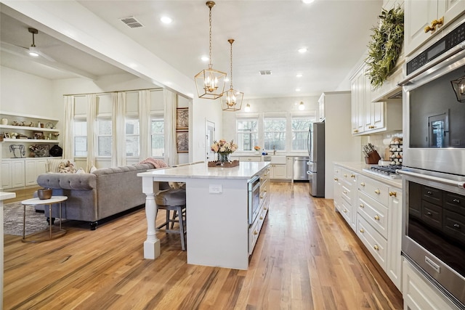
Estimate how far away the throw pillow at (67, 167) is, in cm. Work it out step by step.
Edges: (57, 168), (75, 168)
Real size ≈ 38.5 cm
Size in pixels = 75 - 57 = 18 px
Focal length ≈ 230 px
Depth = focal length * real size / size in pixels = 230 * 38.5 / 18 = 491.9 cm
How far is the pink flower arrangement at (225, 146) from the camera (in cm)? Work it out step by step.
Edges: (211, 145), (237, 147)
Real size ≈ 37.0 cm
Size in pixels = sqrt((237 - 211)^2 + (147 - 145)^2) = 26 px
Depth = focal length * real size / size in pixels = 230 * 37.0 / 26 = 327.3 cm
